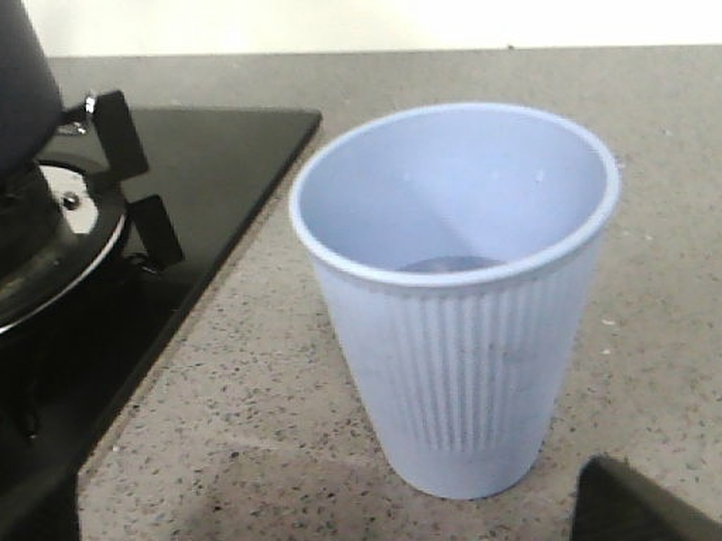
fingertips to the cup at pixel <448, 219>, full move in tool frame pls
right 3.8 cm; up 2.5 cm; forward 11.8 cm
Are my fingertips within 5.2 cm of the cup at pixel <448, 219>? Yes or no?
no
